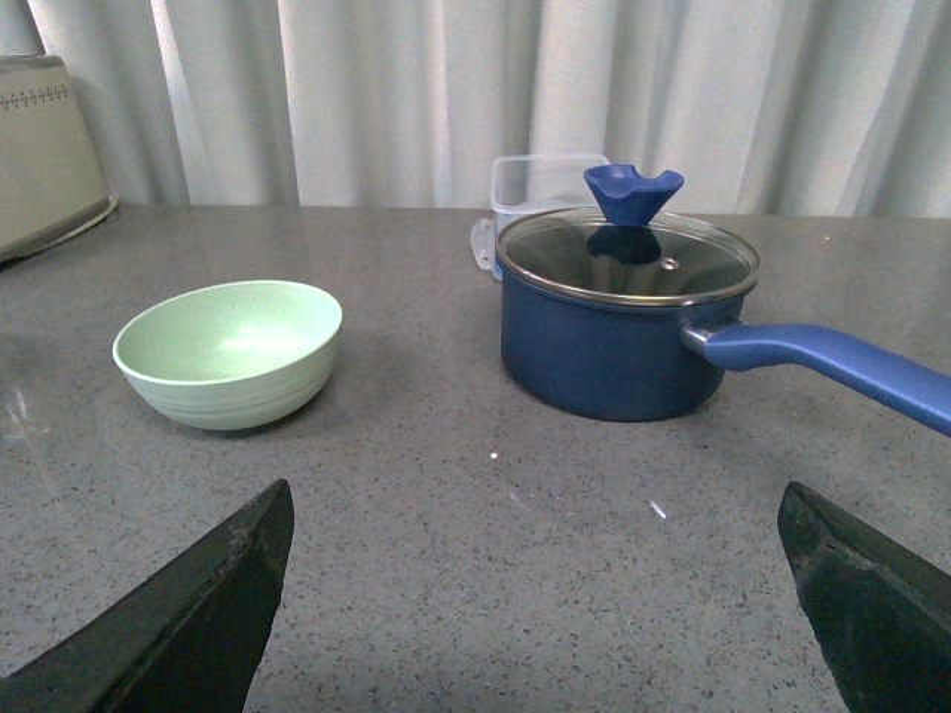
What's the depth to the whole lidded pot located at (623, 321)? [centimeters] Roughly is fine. 34cm
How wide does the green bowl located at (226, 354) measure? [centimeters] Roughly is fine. 12cm
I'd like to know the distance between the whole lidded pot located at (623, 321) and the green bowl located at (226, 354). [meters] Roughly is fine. 0.28m
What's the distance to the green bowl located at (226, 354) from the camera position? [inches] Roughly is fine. 17in
